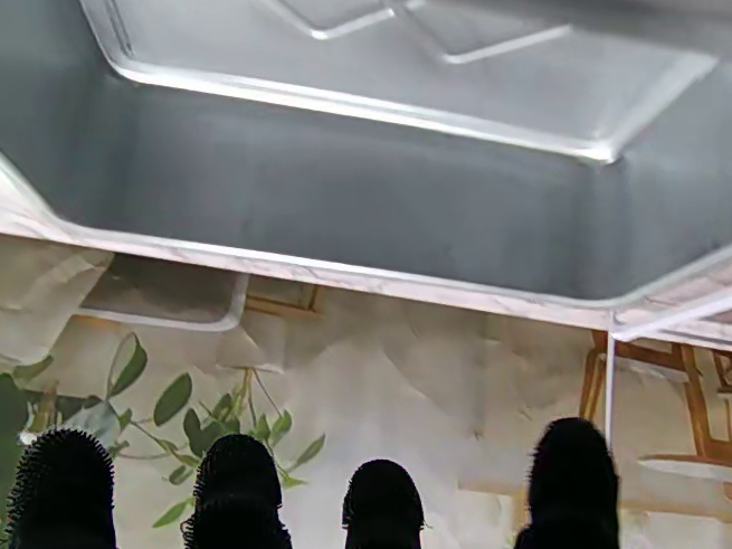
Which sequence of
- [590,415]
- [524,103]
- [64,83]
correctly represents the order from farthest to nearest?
[590,415] > [524,103] > [64,83]

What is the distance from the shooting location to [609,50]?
0.204m

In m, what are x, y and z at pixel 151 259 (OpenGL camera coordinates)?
(-0.247, 0.016, -0.709)

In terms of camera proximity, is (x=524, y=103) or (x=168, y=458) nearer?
(x=524, y=103)

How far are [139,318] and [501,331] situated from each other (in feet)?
1.392

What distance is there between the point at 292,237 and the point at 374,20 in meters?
0.085

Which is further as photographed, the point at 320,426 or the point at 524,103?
the point at 320,426

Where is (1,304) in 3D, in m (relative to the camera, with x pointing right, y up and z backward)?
(-0.387, -0.033, -0.653)

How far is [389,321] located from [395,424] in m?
0.122

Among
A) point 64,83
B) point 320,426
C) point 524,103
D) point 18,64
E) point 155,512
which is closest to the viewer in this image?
point 18,64

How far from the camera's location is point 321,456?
0.655 metres

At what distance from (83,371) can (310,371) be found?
240 millimetres

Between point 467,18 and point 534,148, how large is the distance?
8.6 cm

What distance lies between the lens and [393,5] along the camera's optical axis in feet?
0.649

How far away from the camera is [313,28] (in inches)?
8.42

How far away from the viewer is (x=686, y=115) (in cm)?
21.8

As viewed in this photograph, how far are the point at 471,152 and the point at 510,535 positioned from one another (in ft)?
1.742

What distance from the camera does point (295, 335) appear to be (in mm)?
703

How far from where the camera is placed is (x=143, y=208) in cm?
23.9

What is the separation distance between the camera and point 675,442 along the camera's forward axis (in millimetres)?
738

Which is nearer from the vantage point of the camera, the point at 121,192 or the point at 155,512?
the point at 121,192

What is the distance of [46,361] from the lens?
64.5 centimetres

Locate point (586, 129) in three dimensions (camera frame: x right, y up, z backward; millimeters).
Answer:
(89, 59, -249)
